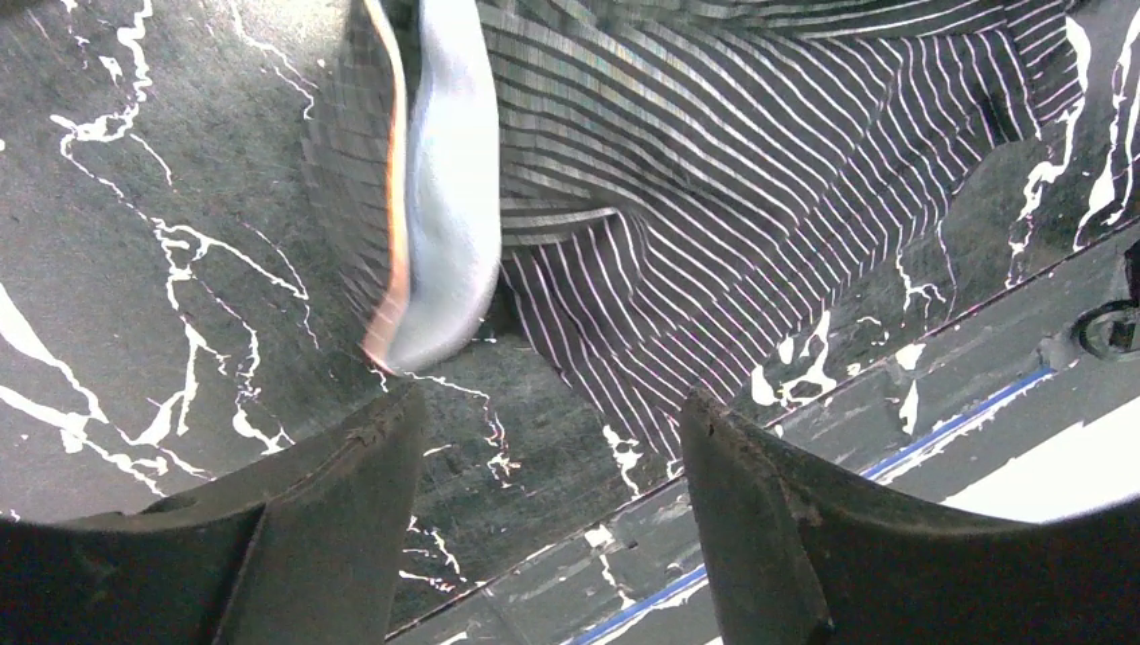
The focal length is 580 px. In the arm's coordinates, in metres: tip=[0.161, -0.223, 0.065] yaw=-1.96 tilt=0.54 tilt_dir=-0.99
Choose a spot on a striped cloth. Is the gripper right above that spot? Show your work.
Striped cloth: at (757, 135)
Spot straight below the gripper: (503, 320)
Gap right in the image ≈ 0.087 m
Gap up in the image ≈ 0.056 m
Image right, in the arm's axes = (cos(yaw), sin(yaw)) = (cos(-1.96), sin(-1.96)) = (-0.379, -0.925)
Image up, in the arm's axes = (-sin(yaw), cos(yaw)) = (0.925, -0.379)
Move = gap right · image right + gap up · image up = 0.087 · (-0.379, -0.925) + 0.056 · (0.925, -0.379) = (0.019, -0.102) m
Target = tip + move = (0.161, -0.223) + (0.019, -0.102) = (0.180, -0.325) m
Distance to move = √(0.019² + (-0.102)²) = 0.104 m
Lined up (within 0.02 m)? 0.104 ≥ 0.02, so no
